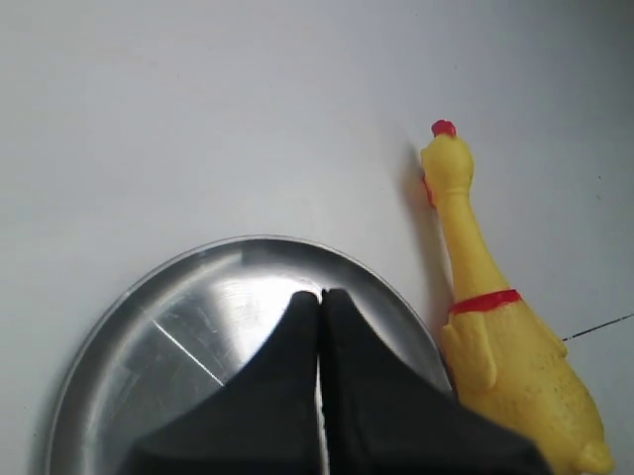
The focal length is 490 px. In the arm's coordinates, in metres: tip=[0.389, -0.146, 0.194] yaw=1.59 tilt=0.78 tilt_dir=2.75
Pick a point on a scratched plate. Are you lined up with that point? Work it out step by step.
Scratched plate: pixel (181, 332)
Where the gripper would land, going straight down: (194, 372)
Error right in the picture ~ -0.011 m
Error up in the picture ~ 0.024 m
Picture right, in the arm's axes = (cos(yaw), sin(yaw)) = (cos(1.59), sin(1.59)) = (-0.019, 1.000)
Picture up, in the arm's axes = (-sin(yaw), cos(yaw)) = (-1.000, -0.019)
Move = error right * picture right + error up * picture up = -0.011 * (-0.019, 1.000) + 0.024 * (-1.000, -0.019) = (-0.024, -0.011) m
New position = tip + move = (0.389, -0.146) + (-0.024, -0.011) = (0.365, -0.157) m
Length of the move = sqrt((-0.024)**2 + (-0.011)**2) = 0.026 m
Lined up (within 0.02 m)? 0.026 >= 0.02, so no
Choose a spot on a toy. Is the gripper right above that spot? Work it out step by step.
Toy: pixel (513, 375)
Where the gripper would land, going straight down: (194, 372)
Error right in the picture ~ 0.187 m
Error up in the picture ~ -0.002 m
Picture right, in the arm's axes = (cos(yaw), sin(yaw)) = (cos(1.59), sin(1.59)) = (-0.019, 1.000)
Picture up, in the arm's axes = (-sin(yaw), cos(yaw)) = (-1.000, -0.019)
Move = error right * picture right + error up * picture up = 0.187 * (-0.019, 1.000) + (-0.002) * (-1.000, -0.019) = (-0.002, 0.187) m
New position = tip + move = (0.389, -0.146) + (-0.002, 0.187) = (0.387, 0.041) m
Length of the move = sqrt((-0.002)**2 + 0.187**2) = 0.187 m
Lined up (within 0.02 m)? 0.187 >= 0.02, so no
